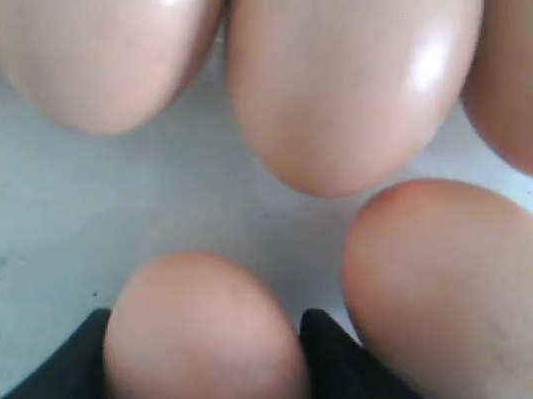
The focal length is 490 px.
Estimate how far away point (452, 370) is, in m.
0.082
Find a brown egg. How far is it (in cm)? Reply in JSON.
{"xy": [208, 380], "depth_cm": 8.3}
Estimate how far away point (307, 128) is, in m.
0.078
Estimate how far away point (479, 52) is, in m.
0.083
